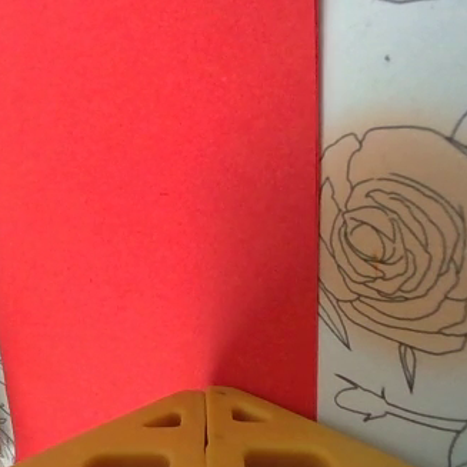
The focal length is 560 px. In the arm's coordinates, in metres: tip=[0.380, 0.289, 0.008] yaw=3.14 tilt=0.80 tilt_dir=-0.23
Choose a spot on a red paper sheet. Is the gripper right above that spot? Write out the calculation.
Red paper sheet: pixel (129, 10)
Where the gripper would land: (214, 414)
Gap right in the picture ≈ -0.017 m
Gap up in the picture ≈ 0.065 m
Picture right, in the arm's axes = (cos(yaw), sin(yaw)) = (cos(3.14), sin(3.14)) = (-1.000, 0.002)
Picture up, in the arm's axes = (-sin(yaw), cos(yaw)) = (-0.002, -1.000)
Move = gap right * picture right + gap up * picture up = -0.017 * (-1.000, 0.002) + 0.065 * (-0.002, -1.000) = (0.017, -0.065) m
New position = tip + move = (0.380, 0.289) + (0.017, -0.065) = (0.397, 0.224) m
Length of the move = sqrt(0.017^2 + (-0.065)^2) = 0.067 m
Lined up (within 0.02 m)? 0.067 >= 0.02, so no
